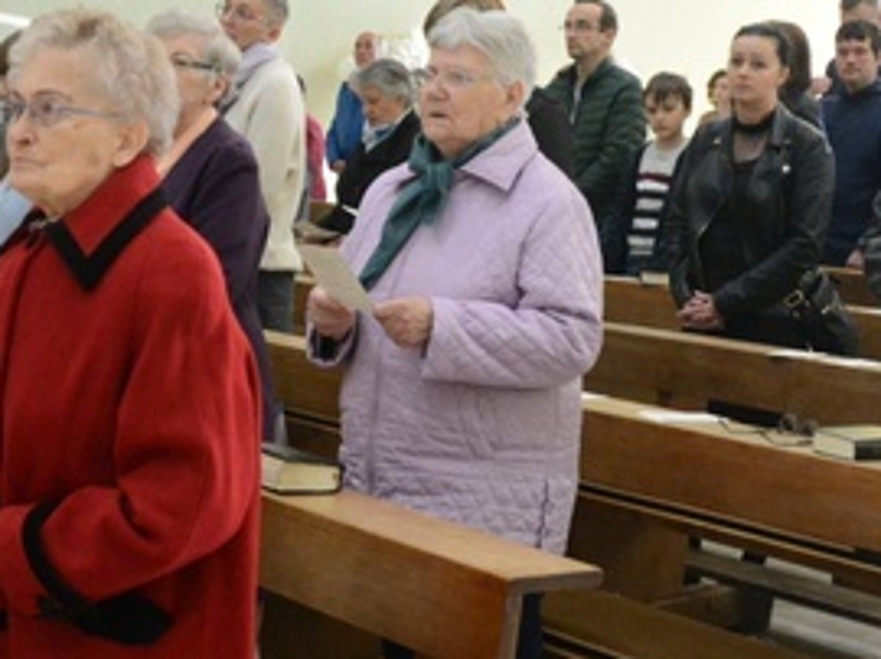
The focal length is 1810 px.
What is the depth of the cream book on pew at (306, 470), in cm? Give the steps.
Opposite edges: (261, 467), (341, 479)
True size: about 12.9 cm
Apparent size = sqrt((341 - 261)^2 + (479 - 467)^2) = 81 px
Distance = focal length * true size / apparent size = 1810 * 12.9 / 81 = 288.3 cm
